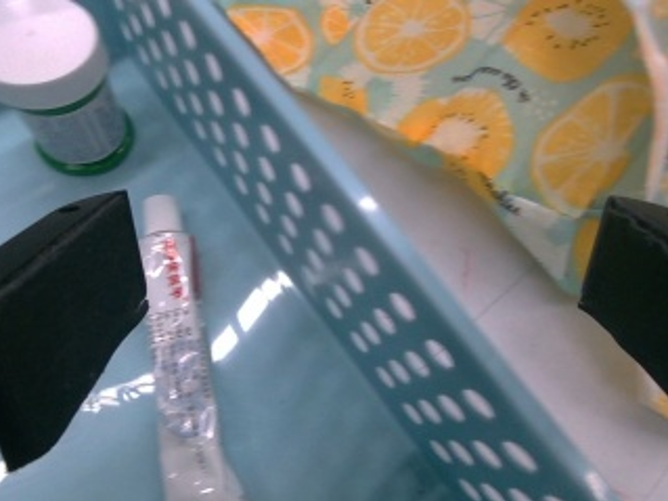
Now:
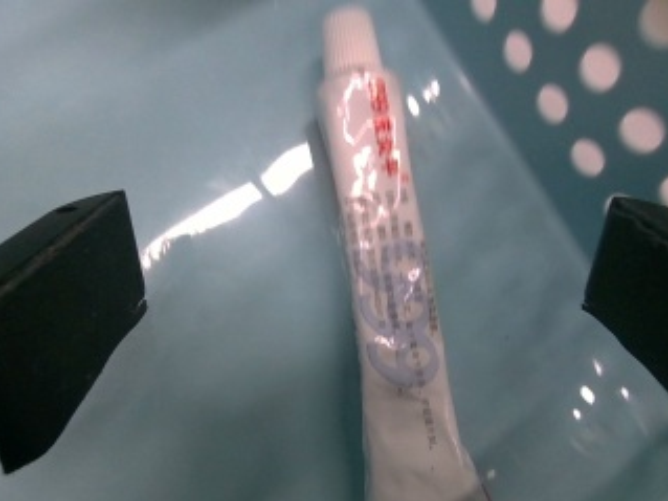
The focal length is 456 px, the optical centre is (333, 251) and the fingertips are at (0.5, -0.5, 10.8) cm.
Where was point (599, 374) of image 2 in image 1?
[355, 423]
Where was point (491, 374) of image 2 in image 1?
[272, 429]
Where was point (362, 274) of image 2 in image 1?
[157, 364]
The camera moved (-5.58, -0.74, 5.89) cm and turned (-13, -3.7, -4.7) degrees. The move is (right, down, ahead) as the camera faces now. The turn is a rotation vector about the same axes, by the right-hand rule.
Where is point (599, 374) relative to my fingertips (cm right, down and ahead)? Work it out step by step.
In image 1: (355, 423)
Lens distortion: small
With the camera's turn undone = (355, 423) rotated by (13, 3.7, 4.7) degrees = (373, 315)
Disparity in x = 373 − 599 = -226 px
Pixels from centre = 373 − 333 = 40 px
Depth = (focal length × move right − pixels from centre × move ahead) ÷ disparity = (456 × (-5.58) − 40 × 5.89) ÷ (-226) = (-2544.48 − 235.6) ÷ (-226) = -2780.08 ÷ (-226) = 12.3 cm
Right of the camera = (x − centre x) × depth ÷ focal length = (599 − 333) × 12.3 ÷ 456 = 7.2 cm
Down from the camera = (y − centre y) × depth ÷ focal length = (374 − 251) × 12.3 ÷ 456 = 3.3 cm
From the fingertips = (right, down, depth) − fingertips = (7.2, 3.3, 12.3) − (0.5, -0.5, 10.8) = (6.7, 3.8, 1.5) cm
Between the fingers? no
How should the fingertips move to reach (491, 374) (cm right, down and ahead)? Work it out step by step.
In image 1: (272, 429)
Lens distortion: small
With the camera's turn undone = (272, 429) rotated by (13, 3.7, 4.7) degrees = (295, 313)
Disparity in x = 295 − 491 = -196 px
Pixels from centre = 295 − 333 = -38 px
Depth = (focal length × move right − pixels from centre × move ahead) ÷ disparity = (456 × (-5.58) − (-38) × 5.89) ÷ (-196) = (-2544.48 − (-223.82)) ÷ (-196) = -2320.66 ÷ (-196) = 11.8 cm
Right of the camera = (x − centre x) × depth ÷ focal length = (491 − 333) × 11.8 ÷ 456 = 4.1 cm
Down from the camera = (y − centre y) × depth ÷ focal length = (374 − 251) × 11.8 ÷ 456 = 3.2 cm
From the fingertips = (right, down, depth) − fingertips = (4.1, 3.2, 11.8) − (0.5, -0.5, 10.8) = (3.6, 3.7, 1.0) cm
Between the fingers? no
